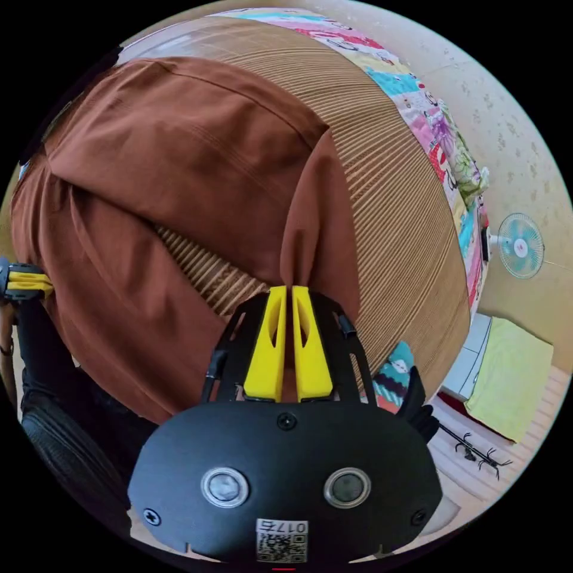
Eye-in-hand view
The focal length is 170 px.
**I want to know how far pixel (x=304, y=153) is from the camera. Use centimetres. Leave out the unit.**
22.0

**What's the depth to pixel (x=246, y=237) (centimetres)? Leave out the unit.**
22.3

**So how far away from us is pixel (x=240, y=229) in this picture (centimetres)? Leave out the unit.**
21.7

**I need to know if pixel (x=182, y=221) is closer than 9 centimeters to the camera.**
no

